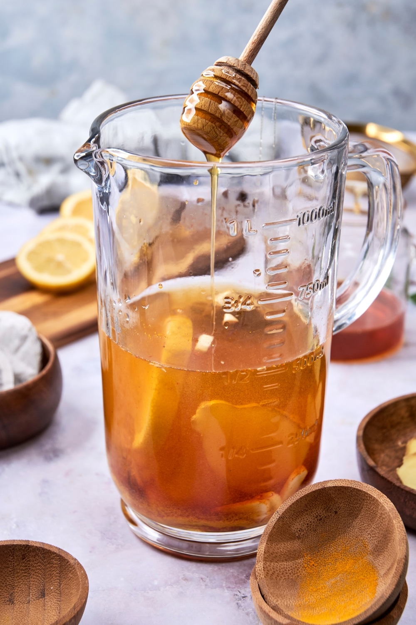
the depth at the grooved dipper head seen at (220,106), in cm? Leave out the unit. 41.4
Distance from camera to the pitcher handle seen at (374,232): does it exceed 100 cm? No
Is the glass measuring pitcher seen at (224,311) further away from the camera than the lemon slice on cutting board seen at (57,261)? No
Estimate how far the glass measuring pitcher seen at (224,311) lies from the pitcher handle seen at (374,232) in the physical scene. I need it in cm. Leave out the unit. 8.2
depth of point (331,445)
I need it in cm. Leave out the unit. 54.6
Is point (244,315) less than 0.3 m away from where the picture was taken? No
